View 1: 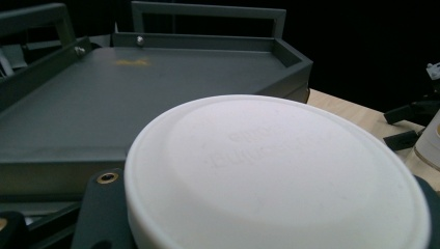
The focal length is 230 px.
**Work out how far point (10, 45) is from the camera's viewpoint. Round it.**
1.7 m

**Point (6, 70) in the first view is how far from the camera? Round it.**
1.8 m

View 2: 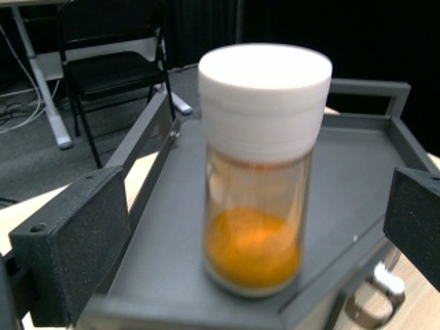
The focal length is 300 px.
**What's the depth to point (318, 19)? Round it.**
0.8 m

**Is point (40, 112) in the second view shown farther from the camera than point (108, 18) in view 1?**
yes

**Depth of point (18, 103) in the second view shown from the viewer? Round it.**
2.4 m

